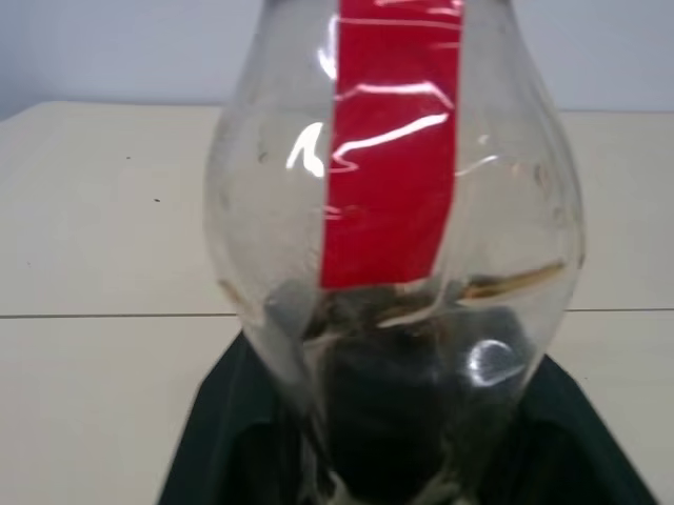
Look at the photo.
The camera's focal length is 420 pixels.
Operator: What depth does the camera see the spot at pixel <572, 388> at?
Robot: 73 millimeters
Operator: How far is the spot at pixel <586, 409> from where the picture was taken?
Robot: 70 millimeters
Operator: Depth estimate for the spot at pixel <220, 369>, please.
Robot: 71 millimeters
Operator: How far does the spot at pixel <220, 369> sit from the spot at pixel <598, 436>?
Robot: 62 millimeters
Operator: depth of the spot at pixel <598, 436>
Robot: 64 millimeters
Operator: Distance of the spot at pixel <586, 409> relative to the spot at pixel <572, 388>?
Robot: 4 millimeters
